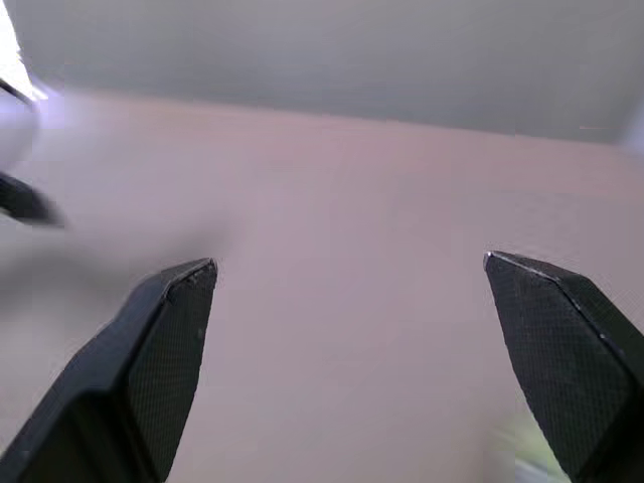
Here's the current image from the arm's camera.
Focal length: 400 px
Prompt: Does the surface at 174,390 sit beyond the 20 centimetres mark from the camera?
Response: No.

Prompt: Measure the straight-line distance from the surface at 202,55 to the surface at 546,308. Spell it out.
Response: Ninety-six centimetres.

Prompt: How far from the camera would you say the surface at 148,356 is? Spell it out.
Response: Six centimetres.

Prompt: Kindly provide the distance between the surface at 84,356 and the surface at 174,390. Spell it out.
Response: Two centimetres.

